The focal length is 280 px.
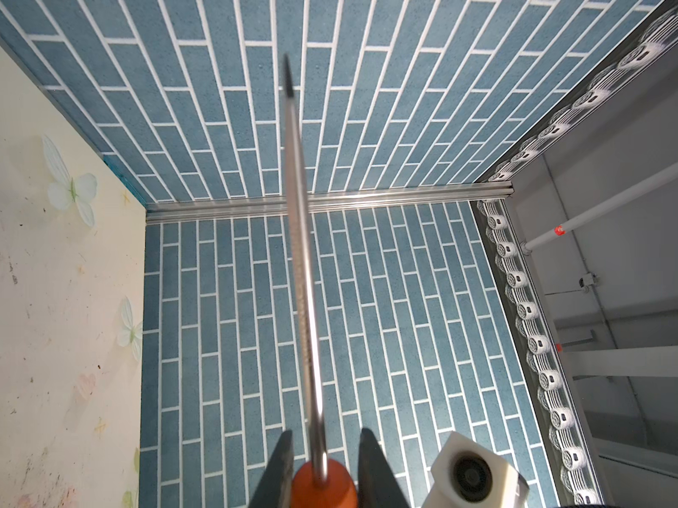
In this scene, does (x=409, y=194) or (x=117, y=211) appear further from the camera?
(x=409, y=194)

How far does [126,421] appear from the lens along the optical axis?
1.426 feet

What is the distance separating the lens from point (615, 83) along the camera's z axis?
0.557 metres

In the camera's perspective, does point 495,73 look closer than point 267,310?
Yes

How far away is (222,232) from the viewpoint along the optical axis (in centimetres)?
68.7

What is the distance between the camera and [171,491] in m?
0.501

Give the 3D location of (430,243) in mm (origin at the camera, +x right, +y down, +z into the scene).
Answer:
(237, -21, 760)

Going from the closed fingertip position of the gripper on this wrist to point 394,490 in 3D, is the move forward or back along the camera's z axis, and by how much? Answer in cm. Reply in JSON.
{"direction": "back", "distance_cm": 2.5}

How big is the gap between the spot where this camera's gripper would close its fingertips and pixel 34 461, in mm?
386

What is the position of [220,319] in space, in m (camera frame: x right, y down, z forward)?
(-0.267, 0.141, 0.620)

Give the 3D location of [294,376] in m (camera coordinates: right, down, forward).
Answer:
(-0.098, 0.253, 0.604)

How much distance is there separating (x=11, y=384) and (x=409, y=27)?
59.0 centimetres

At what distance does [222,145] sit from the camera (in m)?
0.529

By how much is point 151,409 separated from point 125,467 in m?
0.135

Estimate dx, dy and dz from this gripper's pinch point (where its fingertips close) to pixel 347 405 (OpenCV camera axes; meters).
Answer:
(0.023, 0.252, 0.510)

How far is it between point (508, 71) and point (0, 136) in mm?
670

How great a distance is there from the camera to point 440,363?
659mm

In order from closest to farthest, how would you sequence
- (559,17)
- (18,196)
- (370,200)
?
(18,196) < (559,17) < (370,200)

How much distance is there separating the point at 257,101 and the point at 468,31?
311mm

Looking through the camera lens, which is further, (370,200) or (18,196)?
(370,200)

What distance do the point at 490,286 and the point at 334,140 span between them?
0.521m

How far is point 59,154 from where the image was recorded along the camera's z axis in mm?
368

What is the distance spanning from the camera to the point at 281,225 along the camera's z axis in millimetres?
715

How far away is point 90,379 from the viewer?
1.197ft

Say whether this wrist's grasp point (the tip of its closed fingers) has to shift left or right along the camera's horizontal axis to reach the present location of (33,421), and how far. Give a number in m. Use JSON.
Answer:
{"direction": "left", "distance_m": 0.317}

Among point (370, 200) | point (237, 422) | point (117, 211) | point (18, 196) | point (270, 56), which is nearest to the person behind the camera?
point (18, 196)

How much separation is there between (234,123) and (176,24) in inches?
5.89
